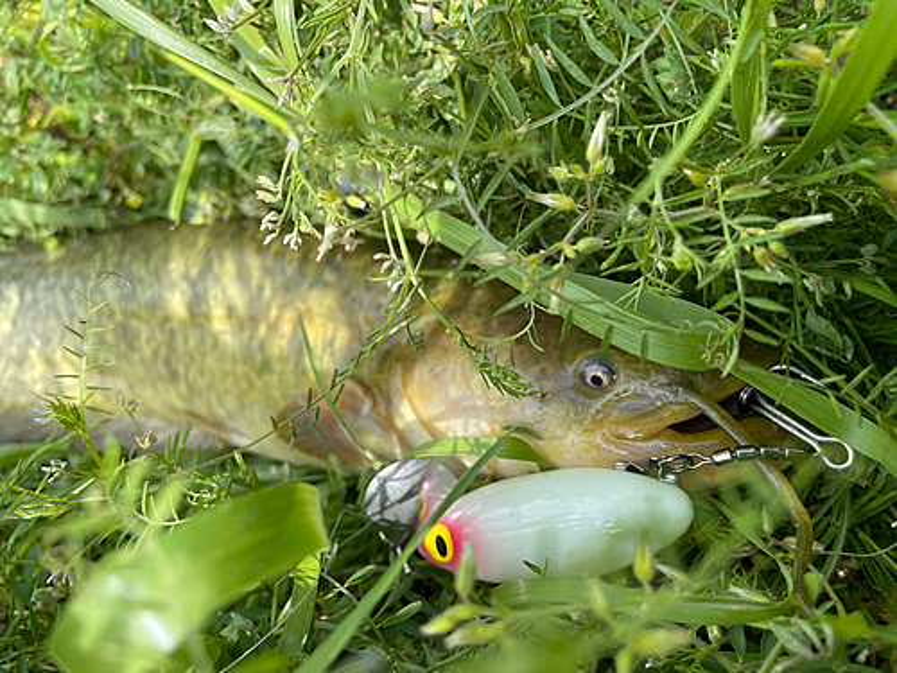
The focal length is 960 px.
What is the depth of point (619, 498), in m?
0.23
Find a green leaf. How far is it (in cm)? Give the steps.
Pixel: (635, 603)
Edge pixels: (492, 593), (790, 611)
Size in pixels = √((790 − 492)² + (611 − 593)²) = 299 px
True size ≈ 6.4 cm
Depth = focal length × true size ÷ size in pixels = 960 × 6.4 ÷ 299 = 20.5 cm
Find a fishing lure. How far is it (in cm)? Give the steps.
Pixel: (569, 505)
Edge pixels: (386, 537), (853, 454)
Size in pixels = √((853 − 386)² + (537 − 454)²) = 474 px
True size ≈ 11.7 cm
Depth = focal length × true size ÷ size in pixels = 960 × 11.7 ÷ 474 = 23.7 cm
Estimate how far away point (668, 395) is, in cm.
25.5
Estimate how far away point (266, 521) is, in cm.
21.4
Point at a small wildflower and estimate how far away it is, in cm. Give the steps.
Pixel: (598, 140)
Edge pixels: (591, 171), (605, 110)
Size in pixels = √((605 − 591)² + (171 − 110)²) = 63 px
True size ≈ 1.3 cm
Depth = focal length × true size ÷ size in pixels = 960 × 1.3 ÷ 63 = 19.8 cm
